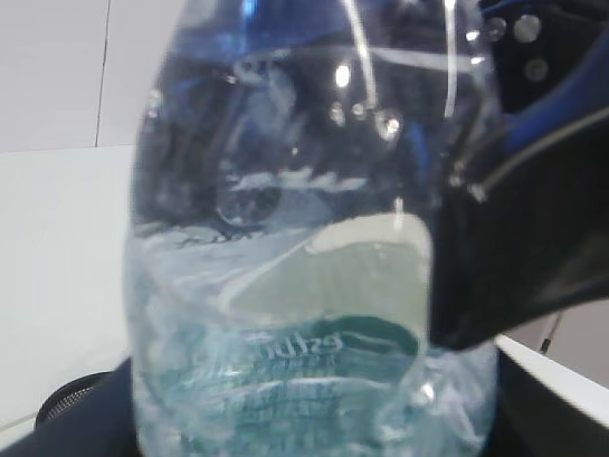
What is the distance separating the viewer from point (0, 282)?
1.953 feet

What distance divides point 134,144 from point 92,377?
0.850 metres

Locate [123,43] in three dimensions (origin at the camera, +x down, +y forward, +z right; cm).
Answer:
(-34.6, 101.7, -33.7)

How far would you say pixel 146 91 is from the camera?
43.41 inches

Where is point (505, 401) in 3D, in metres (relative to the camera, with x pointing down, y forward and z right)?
(0.026, 0.083, 0.030)

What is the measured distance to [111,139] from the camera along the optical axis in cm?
109.2

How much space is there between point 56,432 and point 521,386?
0.223ft

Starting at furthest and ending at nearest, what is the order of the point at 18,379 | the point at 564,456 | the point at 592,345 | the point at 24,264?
the point at 592,345
the point at 24,264
the point at 18,379
the point at 564,456

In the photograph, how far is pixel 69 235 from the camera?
2.370 ft

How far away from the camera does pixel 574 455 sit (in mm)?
70

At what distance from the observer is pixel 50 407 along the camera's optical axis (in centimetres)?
33.1

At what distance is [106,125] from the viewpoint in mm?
1072

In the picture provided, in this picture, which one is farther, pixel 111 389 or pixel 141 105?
pixel 141 105

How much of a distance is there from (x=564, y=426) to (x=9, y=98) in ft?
3.319

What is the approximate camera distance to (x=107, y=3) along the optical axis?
0.959 metres

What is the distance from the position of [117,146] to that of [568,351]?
145.5 cm

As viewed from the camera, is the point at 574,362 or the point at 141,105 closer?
the point at 141,105
